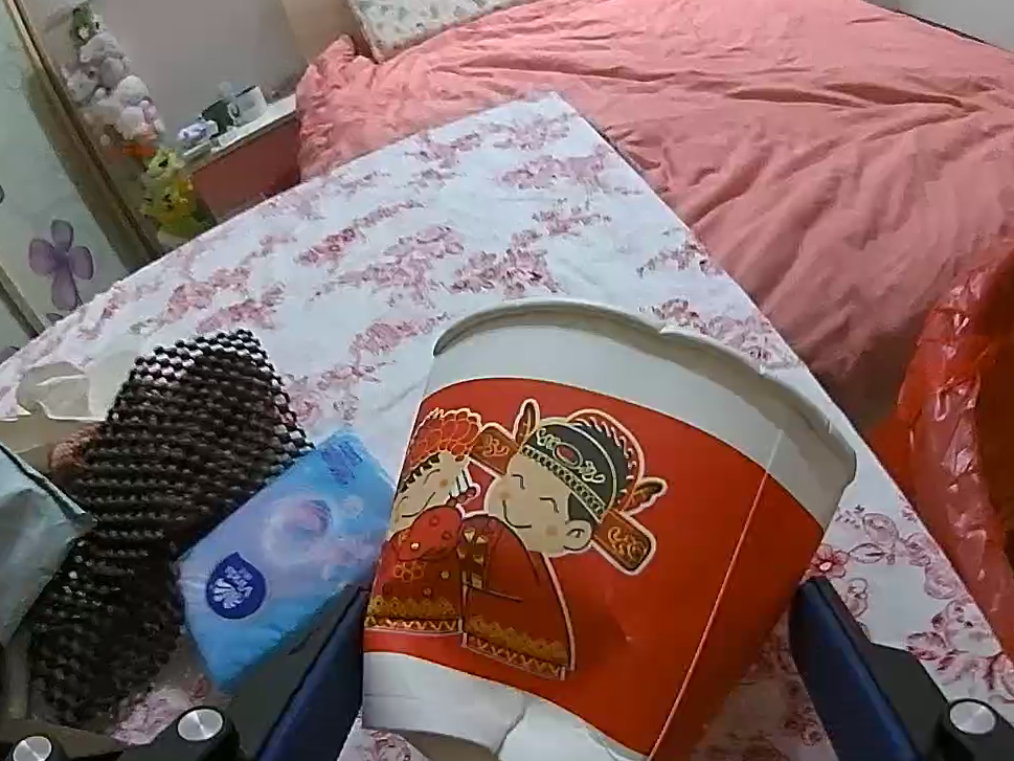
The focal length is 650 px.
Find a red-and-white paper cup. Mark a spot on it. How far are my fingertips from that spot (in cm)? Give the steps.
Where the fingertips would meet: pixel (595, 602), depth ≈ 12.9 cm
Red-and-white paper cup: pixel (601, 537), depth ≈ 9.4 cm
Ahead = object depth - fingertip depth = 9.4 - 12.9 = -3.5 cm
Right of the fingertips ≈ 0.1 cm
Down from the fingertips ≈ -2.0 cm
Straight-line distance = √(ahead² + right² + down²) = √((-3.5)² + 0.1² + (-2.0)²) = 4.0 cm
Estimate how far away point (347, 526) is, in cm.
15.4
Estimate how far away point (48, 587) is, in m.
0.140
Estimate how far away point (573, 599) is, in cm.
9.1
